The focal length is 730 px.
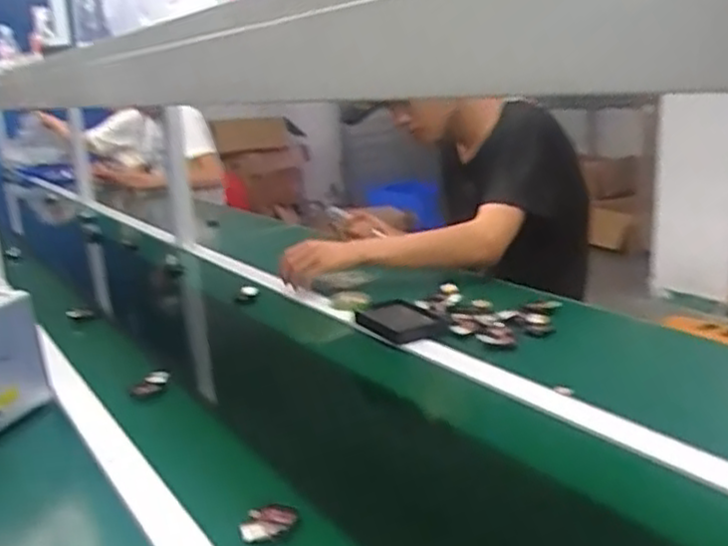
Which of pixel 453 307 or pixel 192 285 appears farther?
pixel 192 285

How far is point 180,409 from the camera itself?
0.926 m

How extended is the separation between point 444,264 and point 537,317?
12.27 inches

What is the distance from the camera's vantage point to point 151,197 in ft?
9.378

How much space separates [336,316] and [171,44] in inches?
30.93

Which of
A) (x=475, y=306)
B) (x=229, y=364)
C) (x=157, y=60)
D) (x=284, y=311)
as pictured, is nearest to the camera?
(x=157, y=60)

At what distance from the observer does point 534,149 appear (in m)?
1.334

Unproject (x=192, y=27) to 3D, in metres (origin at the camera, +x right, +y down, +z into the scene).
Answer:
(-0.109, -0.157, 0.460)

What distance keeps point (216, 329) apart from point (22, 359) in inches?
24.18

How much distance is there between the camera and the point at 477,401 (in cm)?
90.5

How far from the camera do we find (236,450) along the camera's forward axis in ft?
2.528

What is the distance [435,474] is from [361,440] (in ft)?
0.600

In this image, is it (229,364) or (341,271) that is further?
(229,364)

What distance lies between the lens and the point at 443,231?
4.341 ft

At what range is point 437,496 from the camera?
158.2cm

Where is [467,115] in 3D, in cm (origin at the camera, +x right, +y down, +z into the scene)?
(19.6, -29.9, 139.9)

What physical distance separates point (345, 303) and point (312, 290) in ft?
0.363

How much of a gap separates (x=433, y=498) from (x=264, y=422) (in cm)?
40.3

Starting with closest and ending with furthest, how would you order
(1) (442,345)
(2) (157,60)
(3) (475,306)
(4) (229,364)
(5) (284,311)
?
(2) (157,60) → (1) (442,345) → (3) (475,306) → (5) (284,311) → (4) (229,364)

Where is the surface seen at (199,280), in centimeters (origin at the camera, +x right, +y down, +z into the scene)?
(-36.3, 1.7, 159.4)

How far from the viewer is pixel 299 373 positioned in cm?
145.4

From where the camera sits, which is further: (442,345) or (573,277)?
(573,277)

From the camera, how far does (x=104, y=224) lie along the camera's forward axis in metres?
2.736
